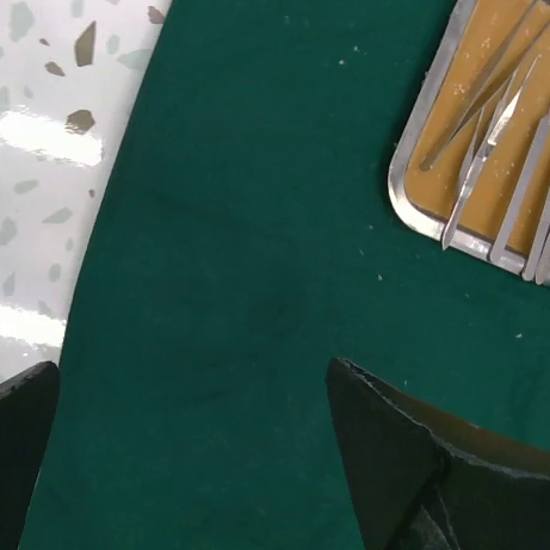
Prompt: need to line the fingers up with the instruments near (525, 174), which way, left or right?
Response: right

Prompt: Which way is the tray near (411, 205) from the gripper, left or right?
Response: right

Prompt: How far must you still advance to be level with the instruments near (525, 174)?
Response: 19.6 centimetres

Prompt: if the hand moves 40 centimetres straight ahead, does it still fall short of the tray near (411, 205)
Response: no

